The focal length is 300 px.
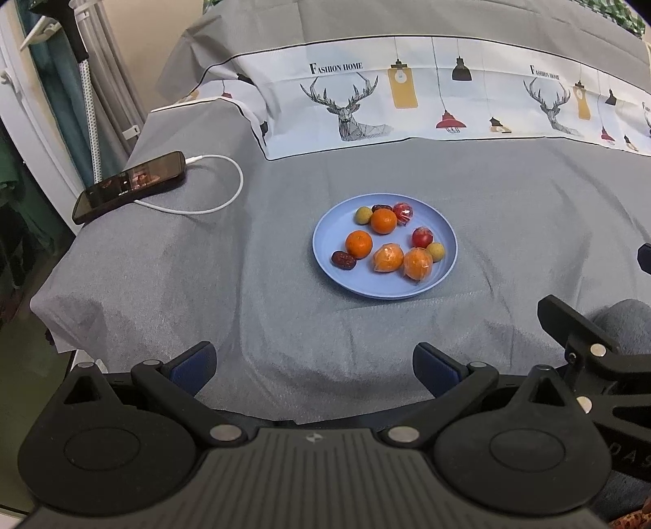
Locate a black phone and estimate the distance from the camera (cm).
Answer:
[129, 185], 31.6 cm

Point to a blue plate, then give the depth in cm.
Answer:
[446, 267], 37.5 cm

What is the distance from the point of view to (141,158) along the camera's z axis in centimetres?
38.0

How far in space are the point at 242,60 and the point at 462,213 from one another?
1.961 feet

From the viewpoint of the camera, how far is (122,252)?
0.263 meters

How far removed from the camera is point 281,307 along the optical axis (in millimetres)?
387

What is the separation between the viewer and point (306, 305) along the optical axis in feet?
1.257

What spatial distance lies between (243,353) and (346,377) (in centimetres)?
12.8

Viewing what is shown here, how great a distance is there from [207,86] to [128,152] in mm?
378

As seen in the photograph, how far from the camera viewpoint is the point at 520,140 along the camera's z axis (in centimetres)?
56.6

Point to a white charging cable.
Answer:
(241, 182)

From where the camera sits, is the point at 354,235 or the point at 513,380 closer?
the point at 513,380

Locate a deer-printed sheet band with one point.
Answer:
(407, 102)

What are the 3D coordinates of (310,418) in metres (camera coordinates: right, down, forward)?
(-0.007, 0.167, 0.312)

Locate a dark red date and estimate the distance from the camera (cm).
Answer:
(343, 259), 39.6 cm

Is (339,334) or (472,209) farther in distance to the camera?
(472,209)

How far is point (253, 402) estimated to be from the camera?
1.065 feet

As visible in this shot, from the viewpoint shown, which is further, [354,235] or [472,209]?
[472,209]

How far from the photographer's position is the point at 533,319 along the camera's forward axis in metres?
0.306

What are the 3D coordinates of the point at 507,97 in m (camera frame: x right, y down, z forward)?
(0.521, -0.473, 0.598)

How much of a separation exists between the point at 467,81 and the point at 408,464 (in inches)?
33.30

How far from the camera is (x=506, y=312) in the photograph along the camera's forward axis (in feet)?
1.061
